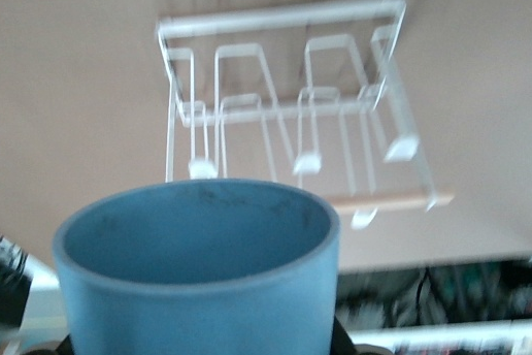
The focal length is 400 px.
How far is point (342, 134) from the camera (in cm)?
52.8
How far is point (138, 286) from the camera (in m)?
0.090
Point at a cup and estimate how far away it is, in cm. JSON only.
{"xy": [191, 350], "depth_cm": 9.1}
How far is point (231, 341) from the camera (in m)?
0.093
